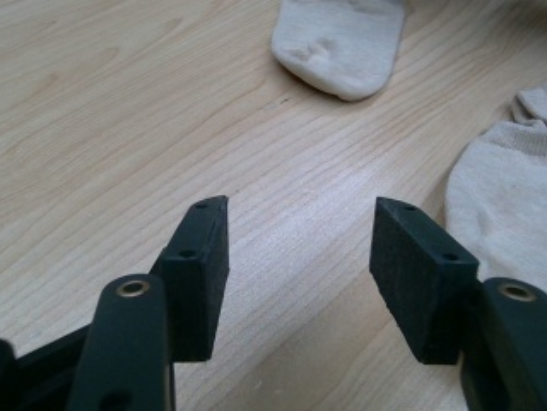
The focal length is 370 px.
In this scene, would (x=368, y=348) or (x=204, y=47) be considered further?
(x=204, y=47)

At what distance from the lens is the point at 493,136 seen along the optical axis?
187mm

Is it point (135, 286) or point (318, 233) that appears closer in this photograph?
point (135, 286)

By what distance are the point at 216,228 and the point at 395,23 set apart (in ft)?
0.749

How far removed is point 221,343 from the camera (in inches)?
5.38

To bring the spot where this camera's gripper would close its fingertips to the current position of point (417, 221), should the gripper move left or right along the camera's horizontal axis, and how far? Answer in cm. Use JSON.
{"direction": "right", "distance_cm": 2.7}

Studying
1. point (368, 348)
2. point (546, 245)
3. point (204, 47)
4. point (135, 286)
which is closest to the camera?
point (135, 286)

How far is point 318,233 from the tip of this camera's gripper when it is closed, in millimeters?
50

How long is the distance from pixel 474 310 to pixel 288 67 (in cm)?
18.6

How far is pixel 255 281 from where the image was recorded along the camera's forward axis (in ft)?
0.491

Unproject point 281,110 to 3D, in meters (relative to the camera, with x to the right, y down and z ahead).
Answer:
(0.004, -0.052, 0.205)

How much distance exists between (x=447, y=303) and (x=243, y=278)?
0.299 feet

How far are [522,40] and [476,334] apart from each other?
0.796ft

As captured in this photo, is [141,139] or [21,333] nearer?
[21,333]

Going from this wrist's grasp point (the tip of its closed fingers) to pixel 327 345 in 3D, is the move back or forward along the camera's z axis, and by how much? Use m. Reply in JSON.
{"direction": "forward", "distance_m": 0.022}

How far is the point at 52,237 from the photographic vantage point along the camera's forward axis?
163mm

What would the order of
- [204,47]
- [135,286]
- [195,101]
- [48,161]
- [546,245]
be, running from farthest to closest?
[204,47], [195,101], [48,161], [546,245], [135,286]

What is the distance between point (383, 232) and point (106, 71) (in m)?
0.208

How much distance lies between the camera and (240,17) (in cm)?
25.8

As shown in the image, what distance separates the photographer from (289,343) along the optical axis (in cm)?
13.6

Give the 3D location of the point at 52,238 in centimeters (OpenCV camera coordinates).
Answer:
(-9.9, 1.5, 16.2)

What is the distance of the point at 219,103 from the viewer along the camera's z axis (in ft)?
0.686

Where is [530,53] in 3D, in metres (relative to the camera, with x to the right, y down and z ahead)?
(0.157, -0.092, 0.228)

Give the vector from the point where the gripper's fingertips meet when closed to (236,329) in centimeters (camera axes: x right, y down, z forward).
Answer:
(-2.1, 3.9, 2.5)

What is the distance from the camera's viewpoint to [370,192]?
0.568ft

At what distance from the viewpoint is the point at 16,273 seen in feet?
0.503

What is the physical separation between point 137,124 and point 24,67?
0.332 feet
